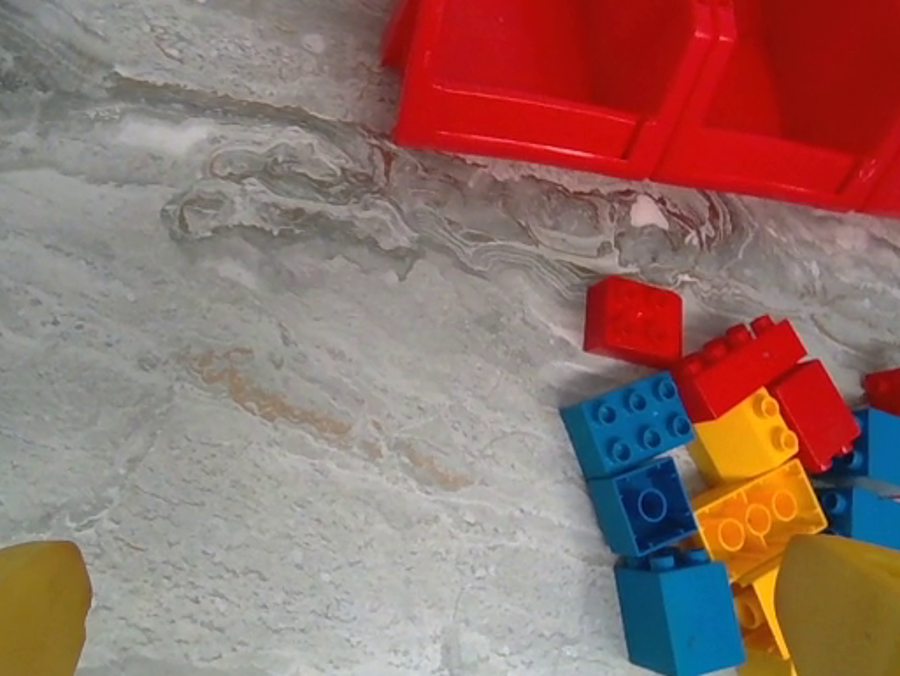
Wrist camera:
To drag the blue brick seen at (618, 431) toward the centre of the photo, which way should it be pulled, right or left?
[A] right
[B] left
=> B
Suppose the photo fades out column by column, beginning on the right. Is the blue brick seen at (618, 431) gone before the middle of the picture?
[A] yes
[B] no
=> A
Would shifting the gripper slightly leftward, as seen by the camera, bring it nearer to the red lego seen at (634, 318)?
[A] yes
[B] no
=> B
